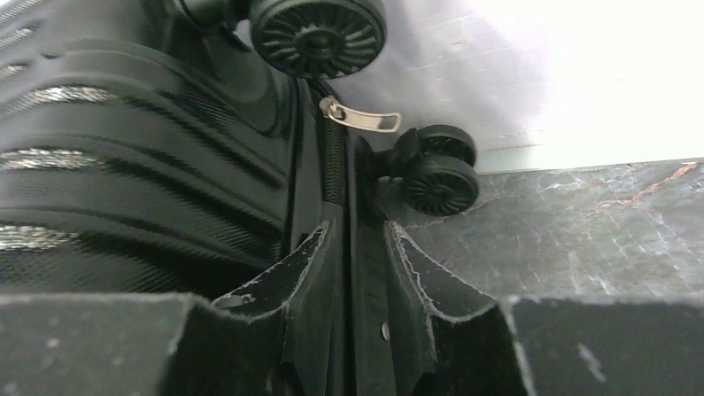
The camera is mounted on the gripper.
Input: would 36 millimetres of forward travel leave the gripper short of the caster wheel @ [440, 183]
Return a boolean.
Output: True
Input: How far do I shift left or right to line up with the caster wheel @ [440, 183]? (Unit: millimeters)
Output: right by 53
